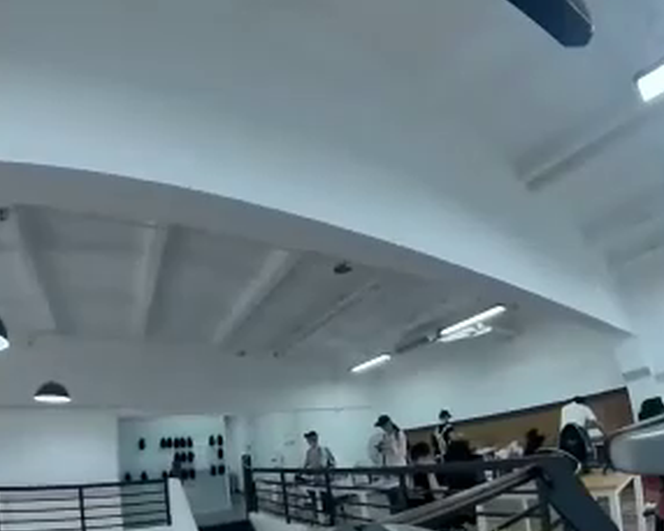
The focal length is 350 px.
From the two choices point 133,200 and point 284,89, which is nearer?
point 133,200

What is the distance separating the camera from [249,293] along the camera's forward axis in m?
5.226

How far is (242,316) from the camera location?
18.429 ft

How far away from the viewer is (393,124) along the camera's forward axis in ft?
7.934

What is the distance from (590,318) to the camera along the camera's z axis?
330.3cm

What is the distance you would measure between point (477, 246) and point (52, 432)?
7.296m

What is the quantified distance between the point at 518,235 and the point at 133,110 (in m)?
2.865

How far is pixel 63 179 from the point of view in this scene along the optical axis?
108.7cm

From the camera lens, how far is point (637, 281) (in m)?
4.494

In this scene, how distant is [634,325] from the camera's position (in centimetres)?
435.1

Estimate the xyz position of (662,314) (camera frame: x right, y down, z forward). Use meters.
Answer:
(4.966, 0.423, 4.079)

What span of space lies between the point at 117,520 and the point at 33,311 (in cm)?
401.2

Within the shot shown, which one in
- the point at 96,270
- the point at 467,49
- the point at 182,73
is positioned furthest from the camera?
the point at 96,270

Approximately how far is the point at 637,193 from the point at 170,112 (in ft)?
16.157

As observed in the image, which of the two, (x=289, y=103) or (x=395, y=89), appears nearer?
(x=289, y=103)

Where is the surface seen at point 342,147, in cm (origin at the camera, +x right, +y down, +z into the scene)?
(5.4, -65.0, 195.5)

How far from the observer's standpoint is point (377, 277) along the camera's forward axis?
16.709 ft

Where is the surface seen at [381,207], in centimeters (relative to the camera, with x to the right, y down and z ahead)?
(25.7, -30.7, 186.1)

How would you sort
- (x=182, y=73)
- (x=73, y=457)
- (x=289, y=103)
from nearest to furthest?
(x=182, y=73), (x=289, y=103), (x=73, y=457)

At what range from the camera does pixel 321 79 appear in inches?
85.50

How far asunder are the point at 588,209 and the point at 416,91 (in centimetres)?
281.5

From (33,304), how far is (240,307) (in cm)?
315.8

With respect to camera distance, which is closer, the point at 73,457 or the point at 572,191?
the point at 572,191
